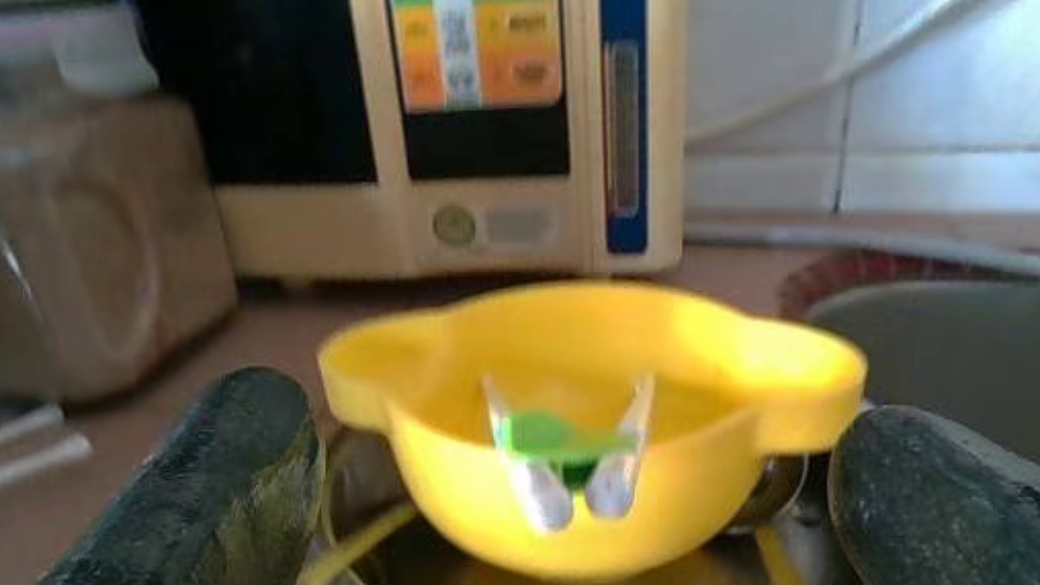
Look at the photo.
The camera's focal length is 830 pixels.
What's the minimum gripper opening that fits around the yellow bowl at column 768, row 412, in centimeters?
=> Close to 12.3 cm.
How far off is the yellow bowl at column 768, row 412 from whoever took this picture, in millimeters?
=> Its depth is about 200 mm.
